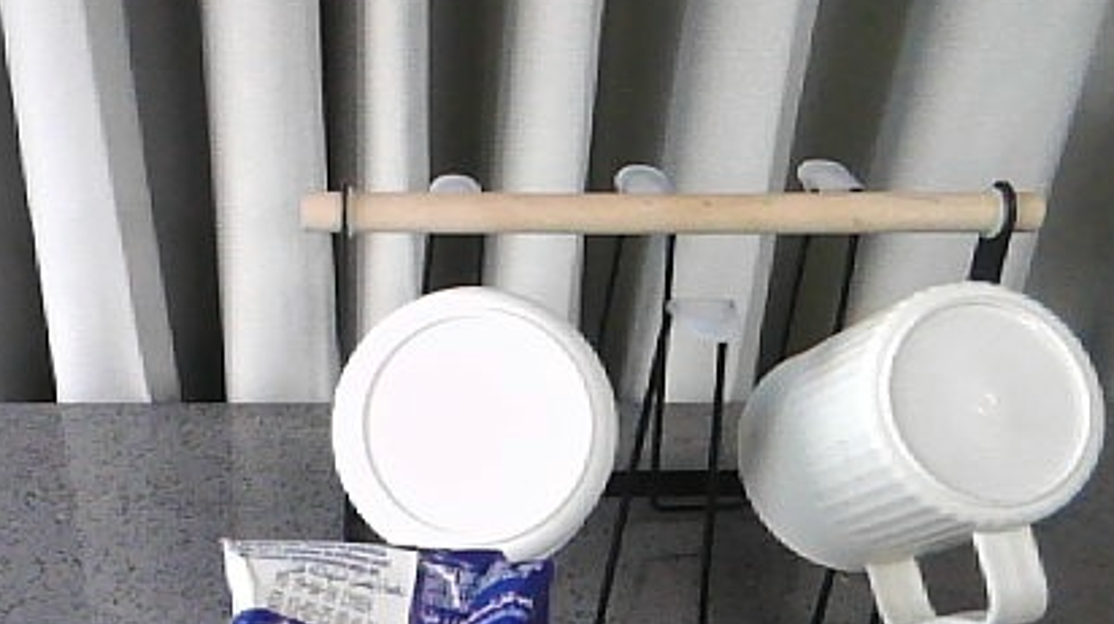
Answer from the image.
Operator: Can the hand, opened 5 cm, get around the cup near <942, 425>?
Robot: no
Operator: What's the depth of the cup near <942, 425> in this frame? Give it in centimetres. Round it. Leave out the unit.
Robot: 39
